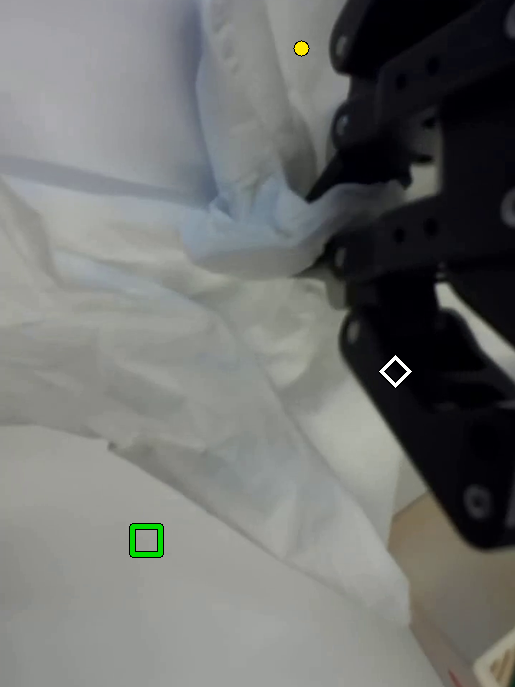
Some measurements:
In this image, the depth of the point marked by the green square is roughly 18 cm.
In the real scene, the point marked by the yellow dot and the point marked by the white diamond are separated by 11 cm, point to point.
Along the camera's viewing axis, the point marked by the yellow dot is 16 cm out.
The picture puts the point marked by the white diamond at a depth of 10 cm.
